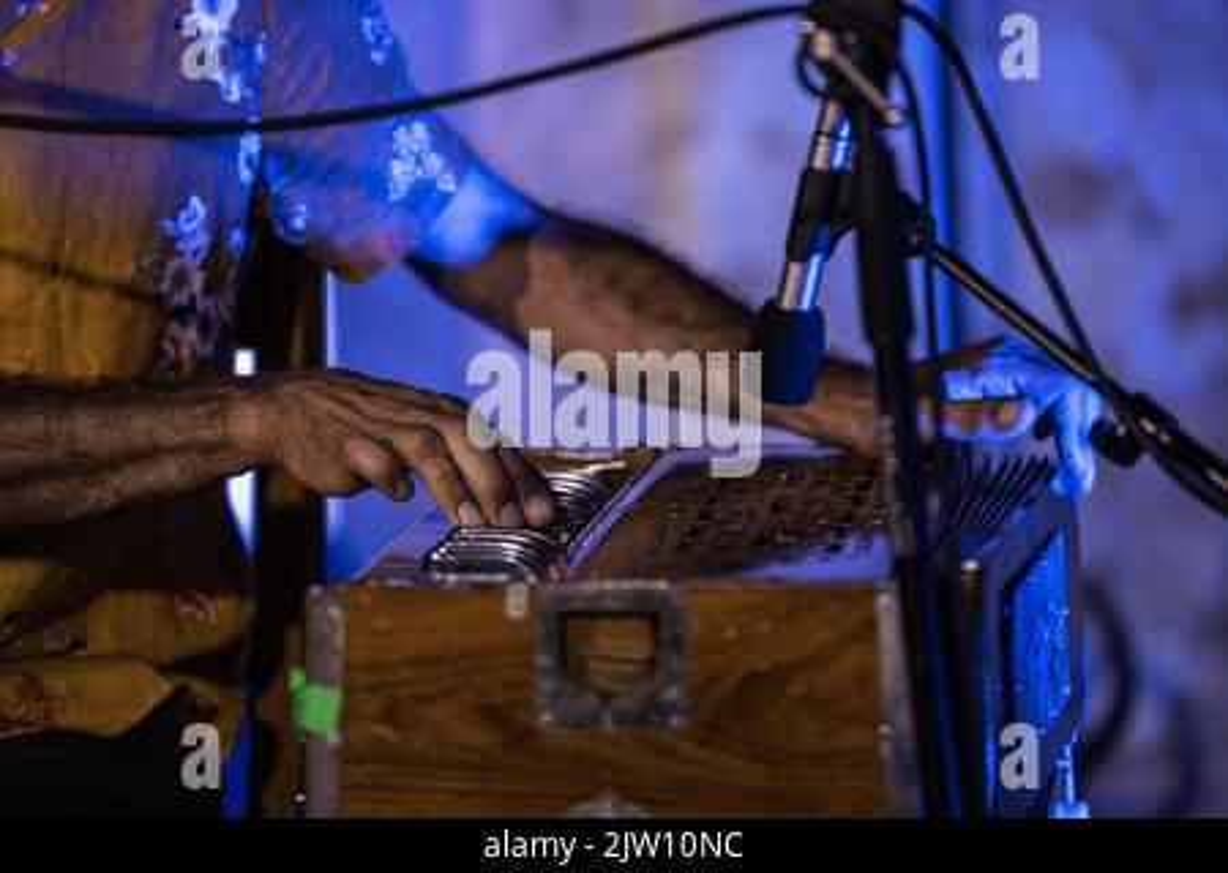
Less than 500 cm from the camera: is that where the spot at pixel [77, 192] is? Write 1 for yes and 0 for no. 1
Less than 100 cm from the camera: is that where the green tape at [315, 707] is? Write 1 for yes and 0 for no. 0
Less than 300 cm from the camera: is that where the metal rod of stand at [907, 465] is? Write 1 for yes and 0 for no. 1
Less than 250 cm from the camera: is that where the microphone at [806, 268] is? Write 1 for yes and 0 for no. 1
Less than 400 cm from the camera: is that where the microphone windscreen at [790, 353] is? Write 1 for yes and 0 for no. 1
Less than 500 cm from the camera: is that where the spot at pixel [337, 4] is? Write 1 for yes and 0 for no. 1
